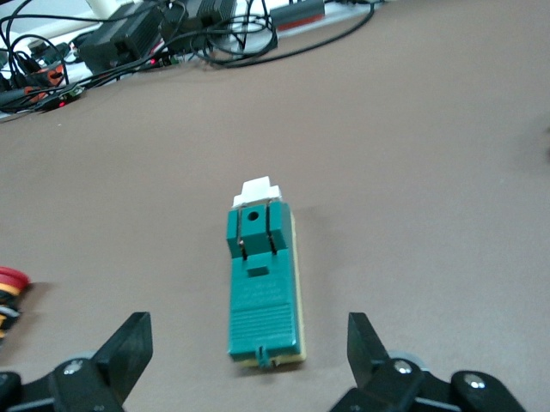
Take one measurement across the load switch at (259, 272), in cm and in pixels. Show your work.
True size ≈ 14.2 cm
Edges: (252, 180), (268, 369)
Size in the image = √((268 − 252)² + (369 − 180)²) = 190 px
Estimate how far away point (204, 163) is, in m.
0.385
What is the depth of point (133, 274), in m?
0.302
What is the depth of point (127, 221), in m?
0.353
